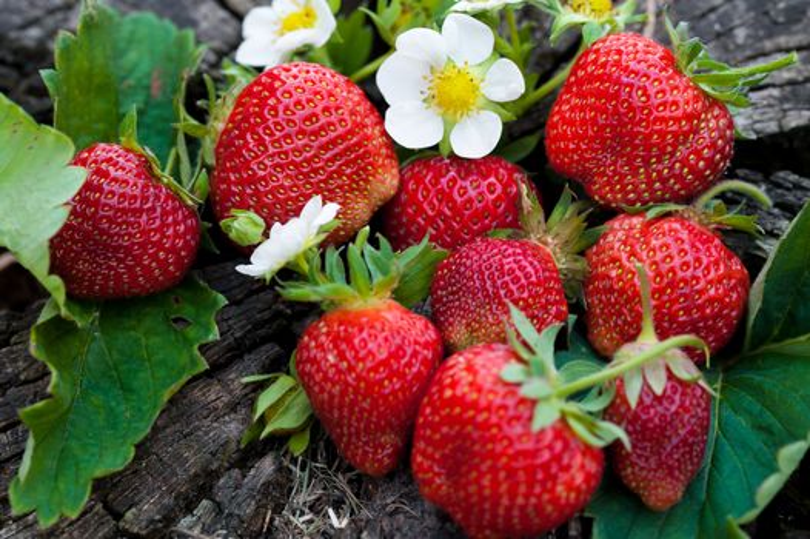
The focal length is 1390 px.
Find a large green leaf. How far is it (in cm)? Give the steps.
Location: (105, 390)
Opposite edges: (16, 510), (191, 279)
Span in the image = √((191 − 16)² + (510 − 279)²) = 290 px
True span ≈ 5.4 cm
Depth = focal length × true span ÷ span in the image = 1390 × 5.4 ÷ 290 = 25.9 cm
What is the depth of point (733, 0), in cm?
32.1
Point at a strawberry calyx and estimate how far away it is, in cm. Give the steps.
Location: (364, 274)
Opposite edges: (279, 285), (445, 256)
Span in the image = √((445 − 279)² + (285 − 256)²) = 169 px
True span ≈ 3.1 cm
Depth = focal length × true span ÷ span in the image = 1390 × 3.1 ÷ 169 = 25.5 cm
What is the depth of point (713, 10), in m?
0.322
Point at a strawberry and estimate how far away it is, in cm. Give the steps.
Location: (647, 119)
Opposite edges: (548, 153), (792, 60)
Span in the image = √((792 − 548)² + (153 − 60)²) = 261 px
True span ≈ 4.9 cm
Depth = focal length × true span ÷ span in the image = 1390 × 4.9 ÷ 261 = 26.1 cm
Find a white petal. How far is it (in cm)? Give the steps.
Location: (413, 125)
Opposite edges: (385, 116), (442, 134)
Span in the image = √((442 − 385)² + (134 − 116)²) = 60 px
True span ≈ 1.2 cm
Depth = focal length × true span ÷ span in the image = 1390 × 1.2 ÷ 60 = 27.8 cm
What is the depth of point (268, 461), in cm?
26.5
